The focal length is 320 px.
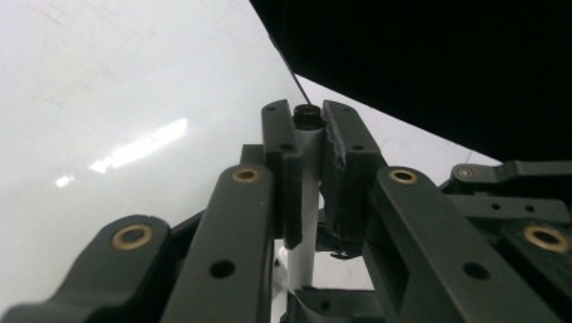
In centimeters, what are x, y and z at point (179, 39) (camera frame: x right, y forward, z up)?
(-7.2, 21.6, 8.2)

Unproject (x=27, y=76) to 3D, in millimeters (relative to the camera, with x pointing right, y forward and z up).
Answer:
(-127, 157, 42)

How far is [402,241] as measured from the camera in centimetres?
6.5

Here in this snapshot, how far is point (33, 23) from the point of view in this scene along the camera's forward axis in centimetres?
16.4

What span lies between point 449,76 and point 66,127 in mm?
484

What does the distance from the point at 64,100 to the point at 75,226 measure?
0.065 metres

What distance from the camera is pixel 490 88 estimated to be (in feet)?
1.519

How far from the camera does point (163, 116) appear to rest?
0.194m

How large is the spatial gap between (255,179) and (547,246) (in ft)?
0.197

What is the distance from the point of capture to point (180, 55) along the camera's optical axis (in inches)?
8.41

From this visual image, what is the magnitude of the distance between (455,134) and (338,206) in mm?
492

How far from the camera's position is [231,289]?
5.0 cm

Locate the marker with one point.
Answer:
(307,204)

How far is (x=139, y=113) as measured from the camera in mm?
186

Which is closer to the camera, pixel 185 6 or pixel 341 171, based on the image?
pixel 341 171

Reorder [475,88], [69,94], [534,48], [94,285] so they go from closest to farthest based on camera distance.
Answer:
[94,285] < [69,94] < [534,48] < [475,88]

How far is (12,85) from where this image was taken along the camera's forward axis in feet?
0.499

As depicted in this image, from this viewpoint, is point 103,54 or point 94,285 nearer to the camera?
point 94,285
